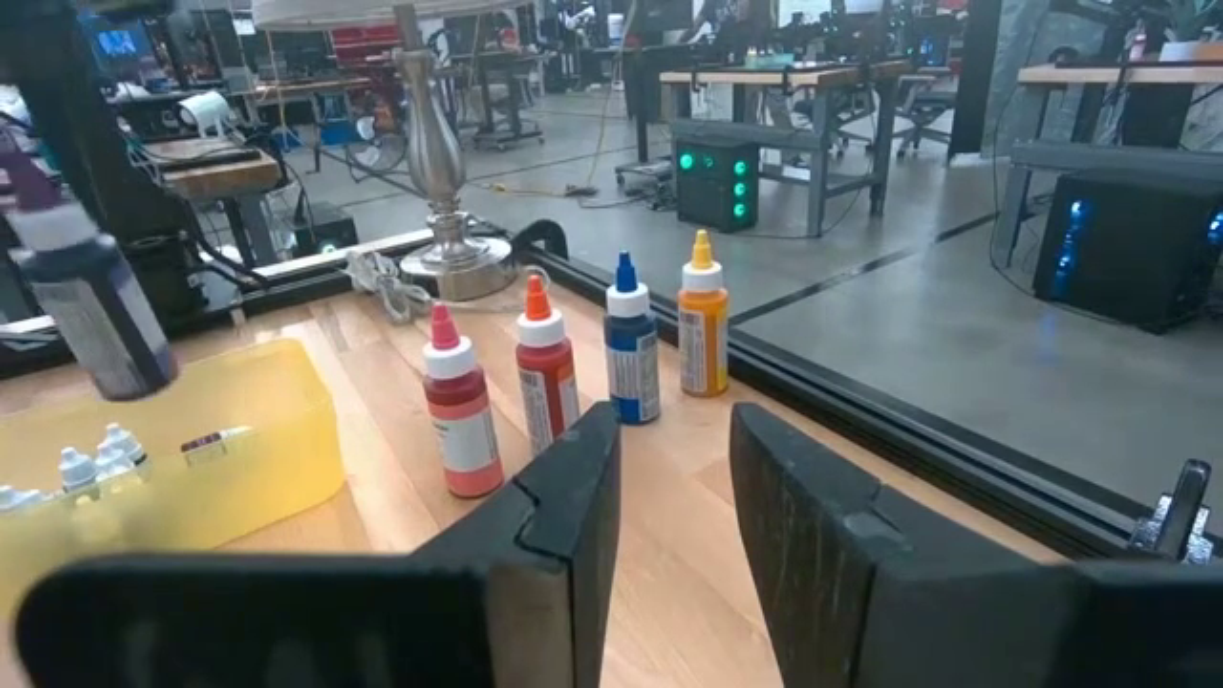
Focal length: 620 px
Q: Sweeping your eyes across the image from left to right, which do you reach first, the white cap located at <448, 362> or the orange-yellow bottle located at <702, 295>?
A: the white cap
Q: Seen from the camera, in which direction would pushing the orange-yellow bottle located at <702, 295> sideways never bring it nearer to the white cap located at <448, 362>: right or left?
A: right
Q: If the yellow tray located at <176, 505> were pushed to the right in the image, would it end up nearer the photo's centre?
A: yes
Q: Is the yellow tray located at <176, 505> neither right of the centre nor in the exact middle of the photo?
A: yes
